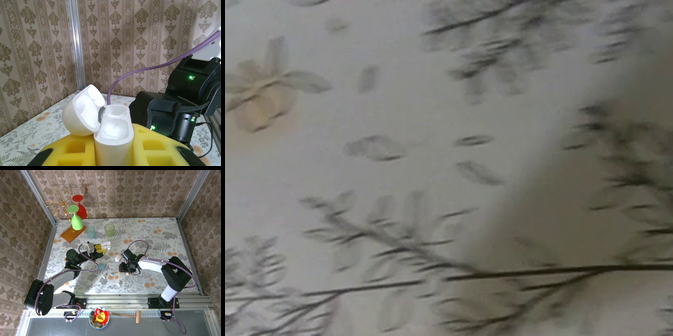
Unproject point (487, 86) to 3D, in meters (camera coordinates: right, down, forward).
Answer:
(0.005, -0.010, 0.085)

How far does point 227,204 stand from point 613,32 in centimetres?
6.0

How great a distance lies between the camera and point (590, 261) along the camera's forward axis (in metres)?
0.085

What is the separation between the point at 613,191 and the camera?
84mm

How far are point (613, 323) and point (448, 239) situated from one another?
0.025 m

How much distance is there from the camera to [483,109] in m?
0.086

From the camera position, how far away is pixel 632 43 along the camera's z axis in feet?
0.268

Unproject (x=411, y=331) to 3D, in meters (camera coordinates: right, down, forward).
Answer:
(-0.006, 0.024, 0.091)

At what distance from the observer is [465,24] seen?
8.5 centimetres

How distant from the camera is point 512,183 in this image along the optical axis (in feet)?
0.283

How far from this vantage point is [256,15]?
3.56 inches

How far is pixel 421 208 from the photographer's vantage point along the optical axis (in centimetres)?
8.9

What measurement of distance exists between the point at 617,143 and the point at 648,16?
0.015 m

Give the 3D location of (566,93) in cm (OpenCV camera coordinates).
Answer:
(1.4, -0.9, 8.4)

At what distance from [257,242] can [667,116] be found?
6.0 cm

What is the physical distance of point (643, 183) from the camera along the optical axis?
8.3cm

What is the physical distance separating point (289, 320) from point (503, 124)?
4.5 centimetres

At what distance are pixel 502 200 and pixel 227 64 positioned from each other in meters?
0.045
